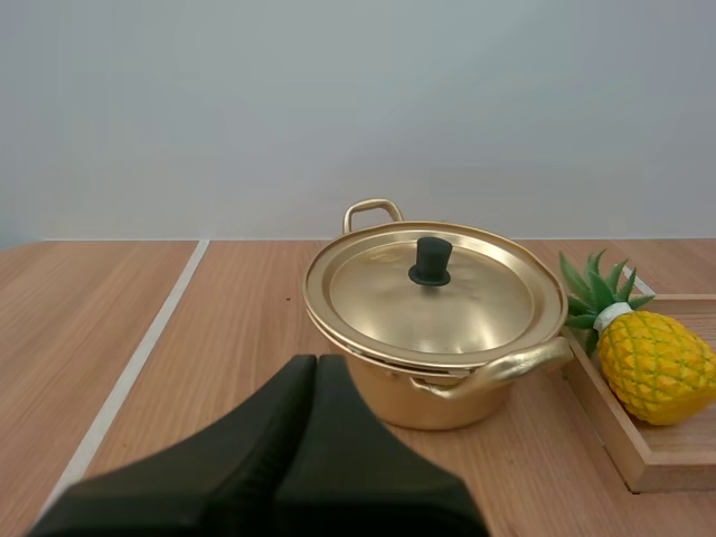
what is distance of the pot located at column 436, row 348 to the camera
Reply in plain English.
The pot located at column 436, row 348 sits about 237 millimetres away.
For point column 677, row 207 and the lid located at column 431, row 303, which is farther from the camera? Reply in plain English.
Point column 677, row 207.
Okay, point column 452, row 210 versus point column 348, row 248: which one's closer to the camera? Reply in plain English.
It's point column 348, row 248.
